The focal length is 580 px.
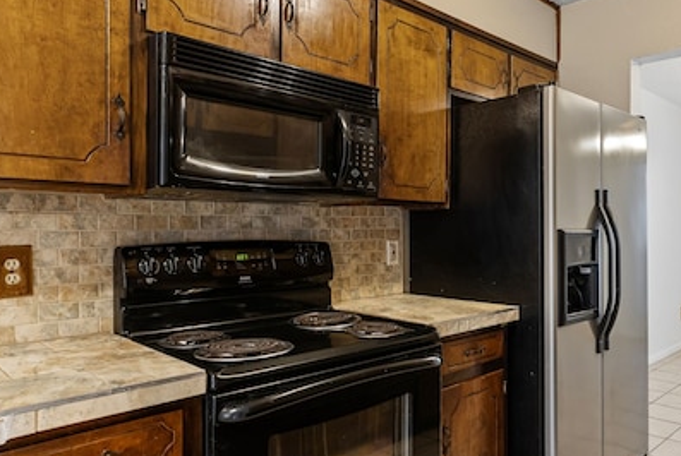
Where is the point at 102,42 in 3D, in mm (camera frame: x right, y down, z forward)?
(-601, -475, 1579)

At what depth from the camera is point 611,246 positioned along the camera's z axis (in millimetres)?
2334

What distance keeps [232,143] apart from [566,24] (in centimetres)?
230

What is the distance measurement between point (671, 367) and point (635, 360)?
2.72 metres

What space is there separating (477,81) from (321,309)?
1292 mm

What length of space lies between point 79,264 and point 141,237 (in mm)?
196

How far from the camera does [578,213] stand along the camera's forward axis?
2.21m

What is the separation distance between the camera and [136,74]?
1.63 m

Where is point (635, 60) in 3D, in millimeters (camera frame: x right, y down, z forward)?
(1521, -864, 2824)

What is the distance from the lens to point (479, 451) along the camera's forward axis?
6.84ft

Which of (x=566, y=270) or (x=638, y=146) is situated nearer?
(x=566, y=270)

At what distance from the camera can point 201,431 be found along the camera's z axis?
53.0 inches

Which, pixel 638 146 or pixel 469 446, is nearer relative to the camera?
pixel 469 446

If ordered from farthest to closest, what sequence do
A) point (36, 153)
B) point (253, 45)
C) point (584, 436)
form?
point (584, 436), point (253, 45), point (36, 153)

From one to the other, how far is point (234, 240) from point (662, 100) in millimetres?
4648

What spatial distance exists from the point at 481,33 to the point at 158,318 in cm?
189

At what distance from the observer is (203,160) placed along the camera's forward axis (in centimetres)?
162

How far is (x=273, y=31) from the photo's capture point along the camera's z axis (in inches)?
74.3

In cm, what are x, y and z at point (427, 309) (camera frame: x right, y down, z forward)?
(34, 32, 221)

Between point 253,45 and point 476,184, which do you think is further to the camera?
point 476,184

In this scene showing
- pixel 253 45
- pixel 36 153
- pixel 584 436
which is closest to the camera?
pixel 36 153

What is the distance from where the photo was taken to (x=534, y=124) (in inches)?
84.6

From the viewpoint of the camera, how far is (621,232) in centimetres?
247
